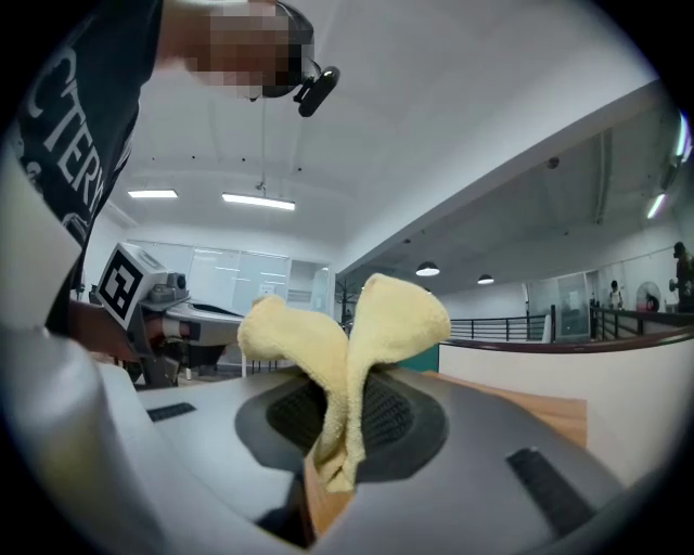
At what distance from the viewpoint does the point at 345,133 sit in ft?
6.689

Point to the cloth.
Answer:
[347,346]

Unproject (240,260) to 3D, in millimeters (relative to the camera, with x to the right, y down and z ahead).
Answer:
(-2241, -347, 3037)

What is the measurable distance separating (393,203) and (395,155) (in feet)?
2.558

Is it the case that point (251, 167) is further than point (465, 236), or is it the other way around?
point (465, 236)

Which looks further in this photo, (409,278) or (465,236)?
(409,278)

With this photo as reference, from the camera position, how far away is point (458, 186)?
43.95 inches

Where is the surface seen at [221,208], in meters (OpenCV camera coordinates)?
(-2.889, -1.573, 3.040)

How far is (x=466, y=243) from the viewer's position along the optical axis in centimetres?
445.1

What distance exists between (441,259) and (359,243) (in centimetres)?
439.6

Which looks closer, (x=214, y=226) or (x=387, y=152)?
(x=387, y=152)

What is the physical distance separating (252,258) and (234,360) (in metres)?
2.052

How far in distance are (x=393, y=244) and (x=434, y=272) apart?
1.846 metres

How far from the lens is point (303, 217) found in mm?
3746

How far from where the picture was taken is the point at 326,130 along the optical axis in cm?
198.6

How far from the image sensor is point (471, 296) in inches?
241.41

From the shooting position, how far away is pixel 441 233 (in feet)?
13.774

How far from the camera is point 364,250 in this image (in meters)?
2.645
